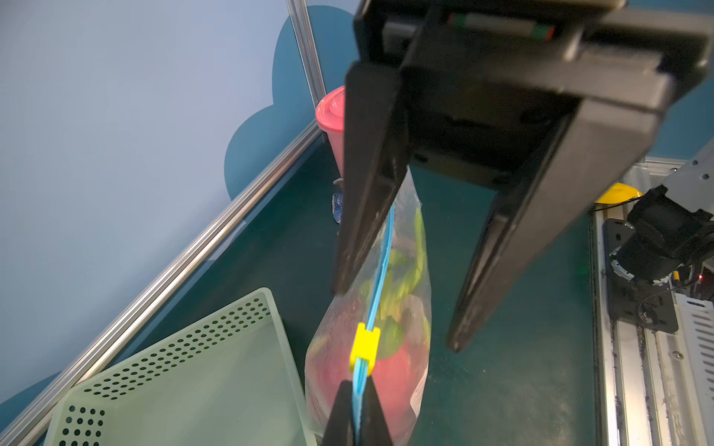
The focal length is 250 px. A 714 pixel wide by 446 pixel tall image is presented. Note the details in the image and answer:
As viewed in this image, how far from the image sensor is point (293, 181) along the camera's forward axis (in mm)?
707

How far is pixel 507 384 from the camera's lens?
346 mm

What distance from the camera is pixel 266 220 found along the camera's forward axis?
627 mm

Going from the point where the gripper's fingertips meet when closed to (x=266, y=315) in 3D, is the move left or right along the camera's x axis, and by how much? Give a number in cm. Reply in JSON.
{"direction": "left", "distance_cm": 15.2}

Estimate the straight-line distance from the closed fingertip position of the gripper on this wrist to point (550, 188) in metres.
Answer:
0.09

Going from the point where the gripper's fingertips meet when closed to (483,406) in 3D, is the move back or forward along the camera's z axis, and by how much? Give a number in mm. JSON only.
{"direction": "forward", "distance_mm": 240}

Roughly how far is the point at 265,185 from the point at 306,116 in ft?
0.86

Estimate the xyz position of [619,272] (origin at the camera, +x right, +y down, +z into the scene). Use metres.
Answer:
(0.427, 0.049, 0.398)

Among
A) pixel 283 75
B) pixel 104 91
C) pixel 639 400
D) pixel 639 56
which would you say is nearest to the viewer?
pixel 639 56

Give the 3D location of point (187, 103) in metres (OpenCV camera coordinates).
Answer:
(-0.310, -0.239, 0.469)

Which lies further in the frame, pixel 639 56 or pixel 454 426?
pixel 454 426

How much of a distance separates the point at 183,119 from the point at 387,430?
1.904 ft

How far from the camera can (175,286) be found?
1.618 feet

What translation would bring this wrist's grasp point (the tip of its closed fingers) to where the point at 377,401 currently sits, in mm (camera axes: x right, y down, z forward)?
(8, -3, -17)

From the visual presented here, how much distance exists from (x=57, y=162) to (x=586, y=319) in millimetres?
797

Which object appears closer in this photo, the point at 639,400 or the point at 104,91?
the point at 639,400

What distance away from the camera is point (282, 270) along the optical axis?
524 millimetres

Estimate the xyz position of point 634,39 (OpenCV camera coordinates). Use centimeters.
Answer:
(7.1, -4.7, 6.3)

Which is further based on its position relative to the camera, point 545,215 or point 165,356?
point 165,356

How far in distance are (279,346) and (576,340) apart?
0.46 metres

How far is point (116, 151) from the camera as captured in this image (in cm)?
39.8

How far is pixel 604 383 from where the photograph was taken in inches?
12.98

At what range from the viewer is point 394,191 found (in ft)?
0.35

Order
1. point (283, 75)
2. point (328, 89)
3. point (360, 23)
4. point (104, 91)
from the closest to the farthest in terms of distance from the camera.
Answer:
point (360, 23), point (104, 91), point (283, 75), point (328, 89)

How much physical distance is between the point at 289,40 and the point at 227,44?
0.625ft

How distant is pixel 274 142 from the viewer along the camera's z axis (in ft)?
2.21
